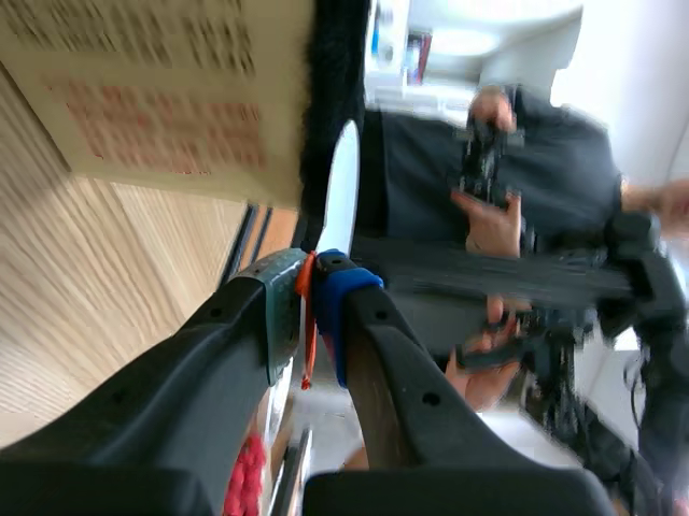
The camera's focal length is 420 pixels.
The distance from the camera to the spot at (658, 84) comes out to 8 feet.
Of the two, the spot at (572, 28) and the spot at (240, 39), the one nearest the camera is the spot at (240, 39).
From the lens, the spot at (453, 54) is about 9 feet away.
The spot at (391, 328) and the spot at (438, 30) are 10 feet apart.
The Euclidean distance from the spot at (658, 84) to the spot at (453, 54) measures 4 feet.
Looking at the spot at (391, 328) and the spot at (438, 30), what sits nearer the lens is the spot at (391, 328).
